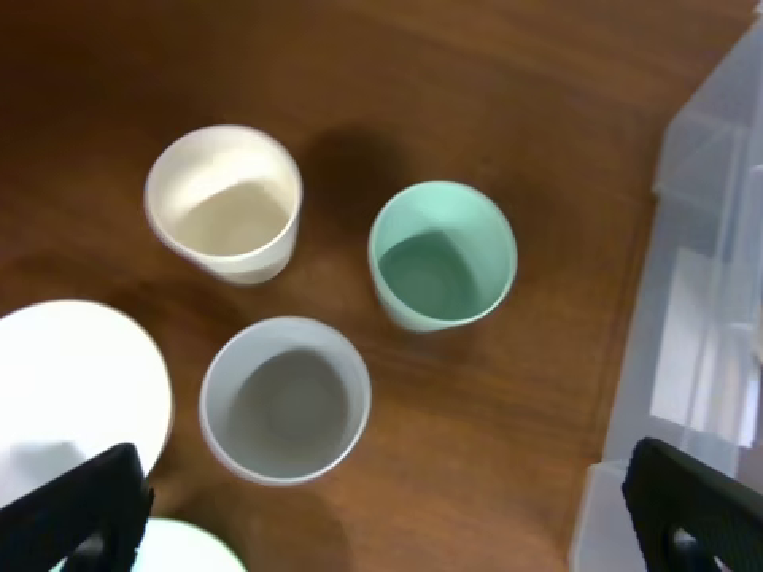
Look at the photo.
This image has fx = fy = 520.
forward reach from the fingertips to the container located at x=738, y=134	21.7 centimeters
left or right from the gripper to the white bowl located at x=53, y=390	Left
the mint cup approach depth from the jaw tips	24.4 centimeters
Wrist camera up/down from the gripper's centerline toward the container	Up
